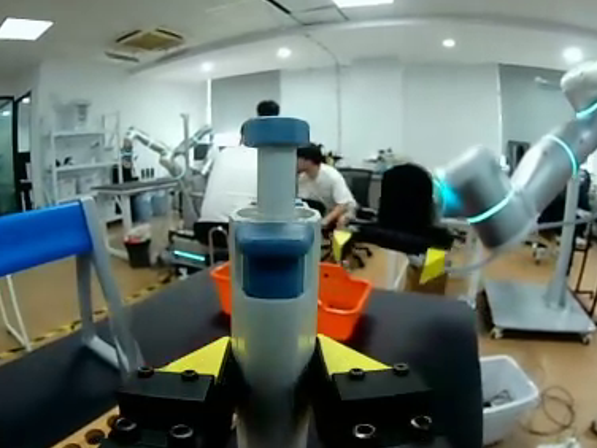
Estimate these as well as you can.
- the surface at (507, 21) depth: 269.3 cm
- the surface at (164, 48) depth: 394.2 cm
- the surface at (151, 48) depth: 385.4 cm
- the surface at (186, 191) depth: 293.8 cm
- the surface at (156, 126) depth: 540.0 cm
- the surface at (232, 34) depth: 382.0 cm
